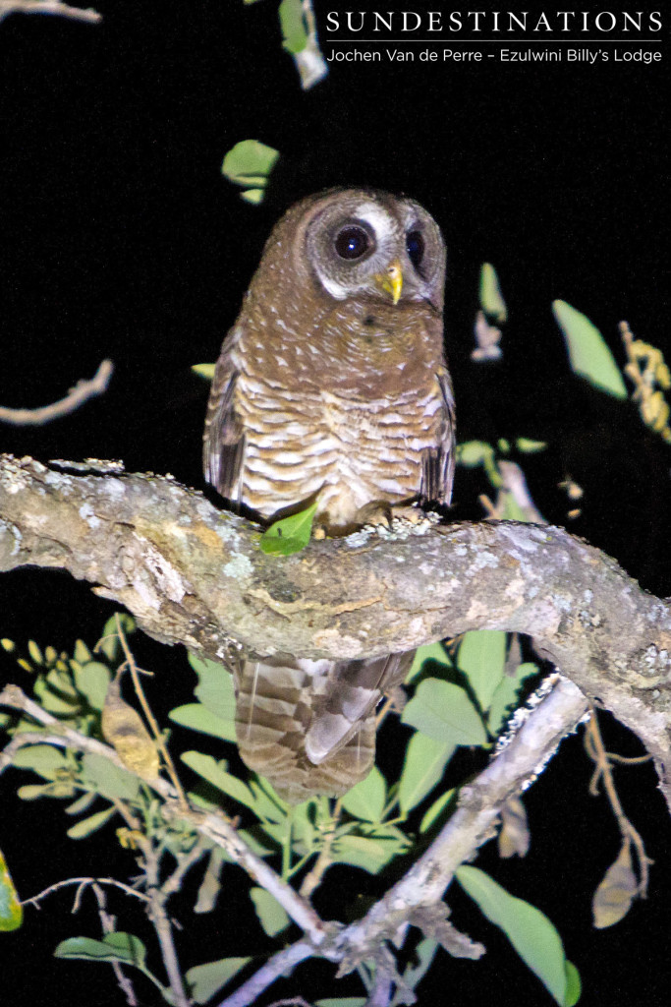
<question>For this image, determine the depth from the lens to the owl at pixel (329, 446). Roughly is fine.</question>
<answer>approximately 62 cm</answer>
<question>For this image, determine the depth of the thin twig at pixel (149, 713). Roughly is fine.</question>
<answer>approximately 58 cm</answer>
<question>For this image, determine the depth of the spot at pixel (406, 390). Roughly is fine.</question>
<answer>approximately 63 cm</answer>
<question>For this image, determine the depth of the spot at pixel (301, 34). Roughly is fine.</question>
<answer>approximately 64 cm</answer>
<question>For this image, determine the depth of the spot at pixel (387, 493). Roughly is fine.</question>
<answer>approximately 64 cm</answer>
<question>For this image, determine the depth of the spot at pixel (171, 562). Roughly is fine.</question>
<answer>approximately 50 cm</answer>
